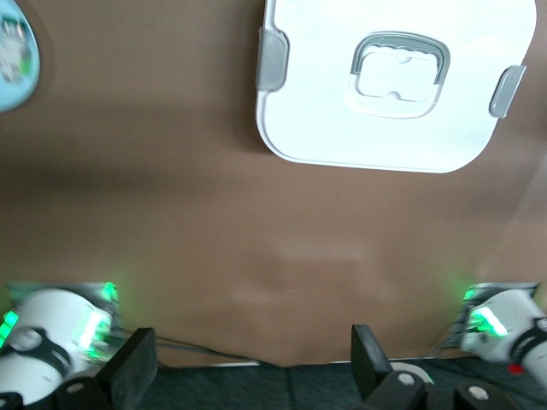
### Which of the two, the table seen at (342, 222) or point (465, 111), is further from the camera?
table seen at (342, 222)

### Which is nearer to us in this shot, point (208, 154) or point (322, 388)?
point (208, 154)

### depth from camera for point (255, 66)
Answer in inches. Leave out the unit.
20

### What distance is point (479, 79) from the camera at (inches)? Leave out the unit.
16

